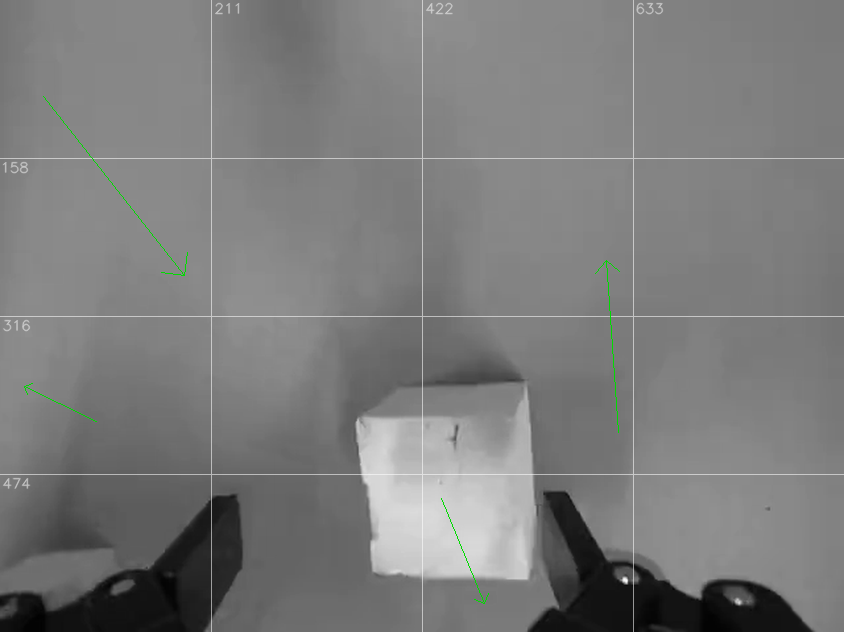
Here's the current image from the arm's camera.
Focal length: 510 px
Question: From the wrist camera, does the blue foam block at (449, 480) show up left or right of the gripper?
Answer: Right

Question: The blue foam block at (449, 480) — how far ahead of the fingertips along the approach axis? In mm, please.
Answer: ~26mm

